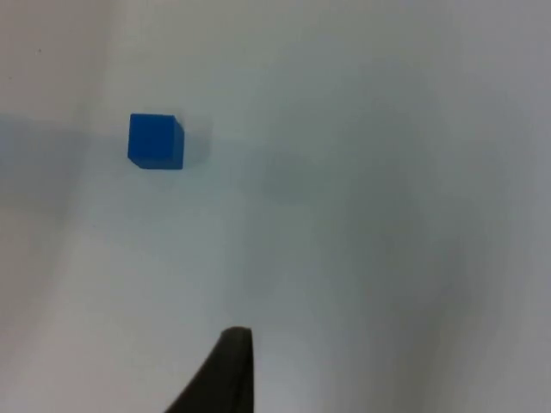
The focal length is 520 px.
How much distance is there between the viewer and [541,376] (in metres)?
0.35

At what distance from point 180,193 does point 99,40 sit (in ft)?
0.45

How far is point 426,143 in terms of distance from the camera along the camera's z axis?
377 millimetres

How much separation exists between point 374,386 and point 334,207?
0.410 feet

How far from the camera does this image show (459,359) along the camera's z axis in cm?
35.3

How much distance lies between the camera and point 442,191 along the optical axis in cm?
37.1

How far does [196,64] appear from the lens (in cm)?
39.6

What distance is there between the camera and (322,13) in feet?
1.30

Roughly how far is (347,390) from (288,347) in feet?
0.16

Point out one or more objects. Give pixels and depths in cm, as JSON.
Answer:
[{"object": "blue cube", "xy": [156, 142], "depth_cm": 35.3}]

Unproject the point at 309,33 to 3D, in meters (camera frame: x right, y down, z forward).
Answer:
(0.026, -0.140, 0.394)

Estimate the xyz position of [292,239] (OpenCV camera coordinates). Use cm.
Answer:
(1.3, 1.3, 37.2)

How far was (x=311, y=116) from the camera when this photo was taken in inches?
15.16

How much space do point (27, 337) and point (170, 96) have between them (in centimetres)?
20.1

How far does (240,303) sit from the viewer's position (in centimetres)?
36.7
